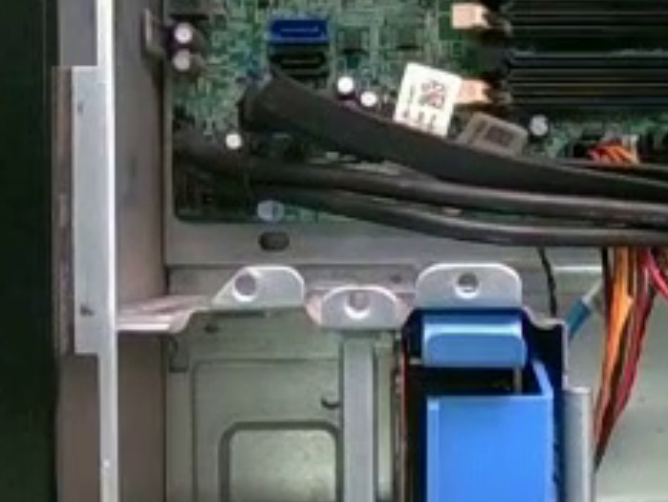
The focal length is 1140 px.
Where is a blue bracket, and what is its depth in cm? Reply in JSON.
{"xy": [491, 443], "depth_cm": 18.6}
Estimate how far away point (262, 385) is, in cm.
33.9
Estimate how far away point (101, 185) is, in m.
0.174
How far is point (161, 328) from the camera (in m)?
0.185
